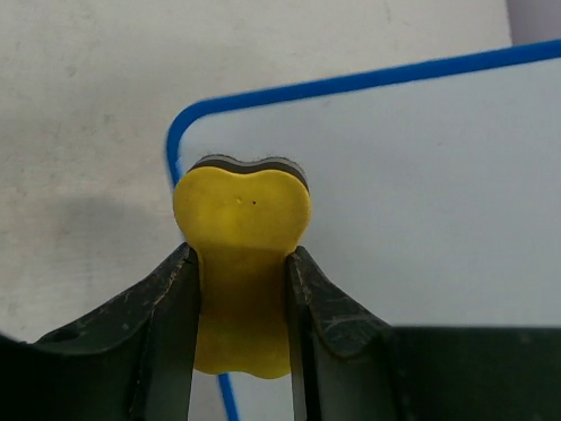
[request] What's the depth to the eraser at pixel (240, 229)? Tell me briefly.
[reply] 5.1 inches from the camera.
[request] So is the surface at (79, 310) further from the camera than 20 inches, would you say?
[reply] no
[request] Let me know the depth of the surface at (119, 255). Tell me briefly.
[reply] Roughly 11.3 inches from the viewpoint.
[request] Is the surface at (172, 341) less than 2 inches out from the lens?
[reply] no
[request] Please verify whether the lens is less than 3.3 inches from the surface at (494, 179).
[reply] no
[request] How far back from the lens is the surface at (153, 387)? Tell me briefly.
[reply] It's 3.3 inches away.
